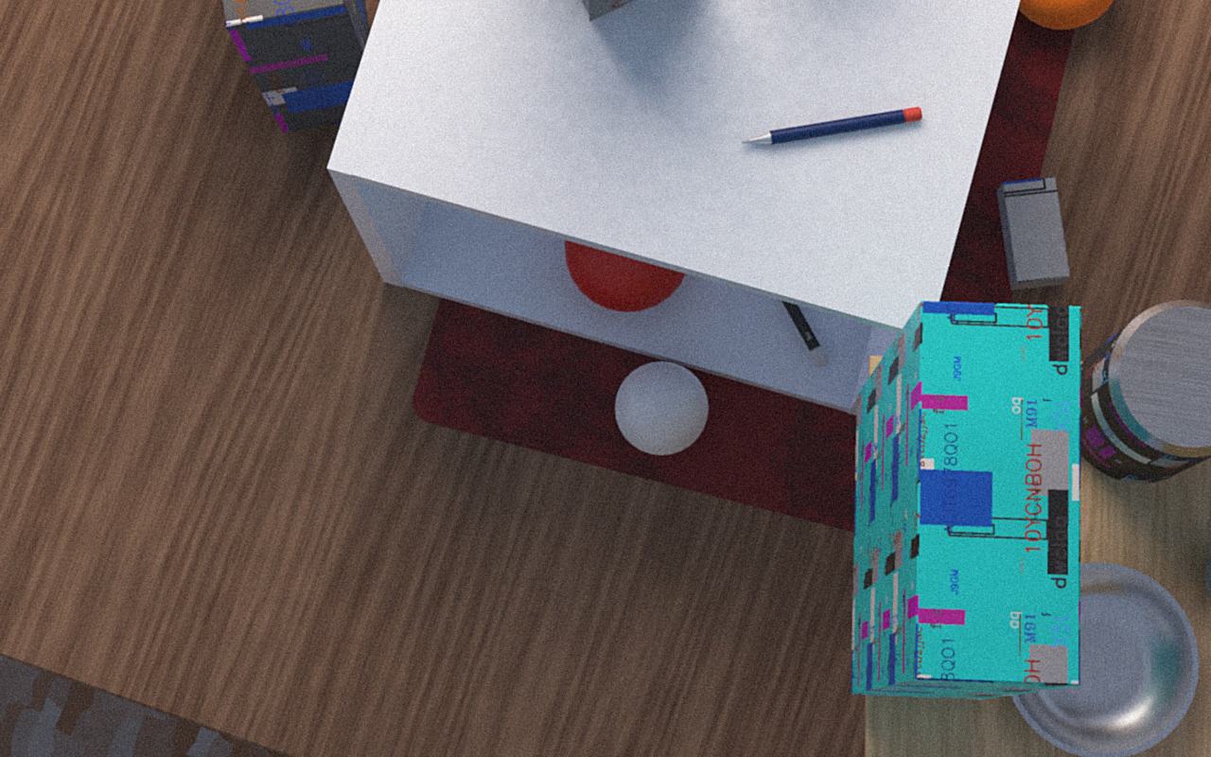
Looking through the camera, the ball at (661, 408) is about 53 inches away.
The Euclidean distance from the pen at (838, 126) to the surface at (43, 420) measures 22 inches.
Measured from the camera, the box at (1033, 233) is 55 inches away.
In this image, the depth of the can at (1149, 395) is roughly 40 inches.
